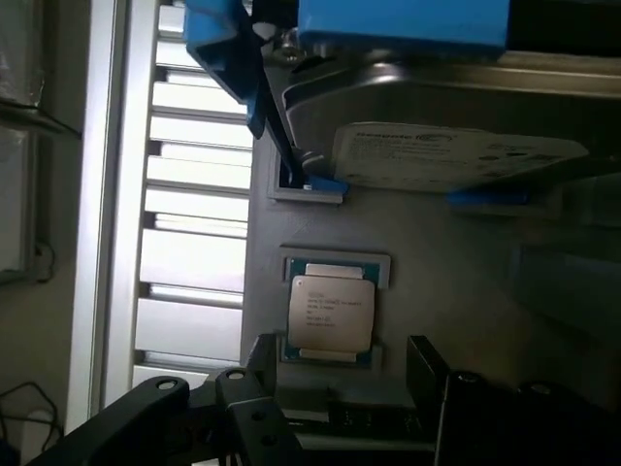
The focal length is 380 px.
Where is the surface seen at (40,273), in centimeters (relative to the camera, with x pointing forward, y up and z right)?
(103.7, -9.8, -73.9)

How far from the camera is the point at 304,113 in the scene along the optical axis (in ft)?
0.250

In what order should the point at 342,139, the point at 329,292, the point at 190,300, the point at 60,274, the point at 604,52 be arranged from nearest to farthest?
the point at 604,52 → the point at 342,139 → the point at 329,292 → the point at 190,300 → the point at 60,274

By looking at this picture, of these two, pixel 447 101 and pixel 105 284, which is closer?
pixel 447 101

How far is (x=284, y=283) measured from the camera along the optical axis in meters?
0.204

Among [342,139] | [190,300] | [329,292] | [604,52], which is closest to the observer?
[604,52]

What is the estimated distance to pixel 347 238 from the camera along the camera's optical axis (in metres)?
0.202

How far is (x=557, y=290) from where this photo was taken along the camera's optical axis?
0.544 feet

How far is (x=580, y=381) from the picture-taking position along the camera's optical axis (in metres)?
0.202

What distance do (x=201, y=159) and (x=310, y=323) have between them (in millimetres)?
107

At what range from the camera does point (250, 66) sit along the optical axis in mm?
60

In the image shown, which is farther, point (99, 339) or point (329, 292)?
point (99, 339)

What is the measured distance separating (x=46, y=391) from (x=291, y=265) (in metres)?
1.249

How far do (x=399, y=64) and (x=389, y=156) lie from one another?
60 millimetres

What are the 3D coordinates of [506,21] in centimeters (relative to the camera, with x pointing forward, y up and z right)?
(4.6, 2.6, 2.4)

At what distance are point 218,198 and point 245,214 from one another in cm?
1.7

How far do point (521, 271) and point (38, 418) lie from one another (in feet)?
4.475

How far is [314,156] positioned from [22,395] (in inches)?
53.95

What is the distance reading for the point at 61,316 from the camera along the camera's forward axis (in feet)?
3.518

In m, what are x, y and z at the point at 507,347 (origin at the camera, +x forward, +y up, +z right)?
(0.204, -0.059, 0.107)

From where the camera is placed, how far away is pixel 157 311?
0.216 metres

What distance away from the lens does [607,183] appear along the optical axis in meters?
0.188

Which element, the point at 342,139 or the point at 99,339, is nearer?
the point at 342,139
